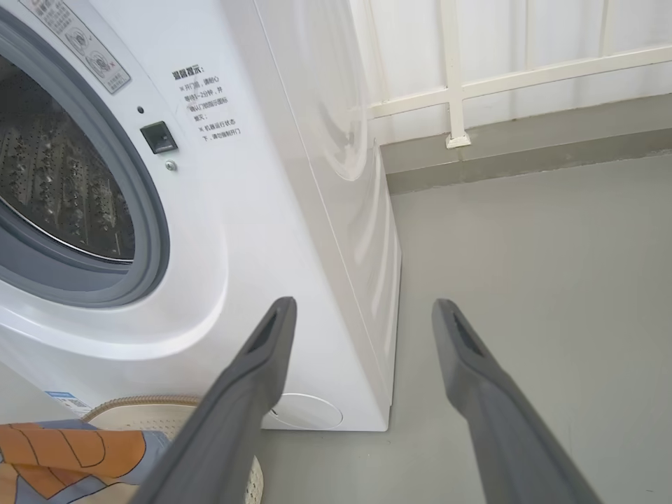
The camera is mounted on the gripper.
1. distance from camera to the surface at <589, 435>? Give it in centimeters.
The camera is 39.6cm from the surface at <589, 435>.
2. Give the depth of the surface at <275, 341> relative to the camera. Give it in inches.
About 3.4in from the camera.
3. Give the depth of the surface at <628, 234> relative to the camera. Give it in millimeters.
Somewhere near 629mm.
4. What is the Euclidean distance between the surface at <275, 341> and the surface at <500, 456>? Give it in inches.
Close to 2.1in.
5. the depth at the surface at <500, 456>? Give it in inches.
Looks like 2.4in.
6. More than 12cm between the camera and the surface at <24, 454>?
Yes.
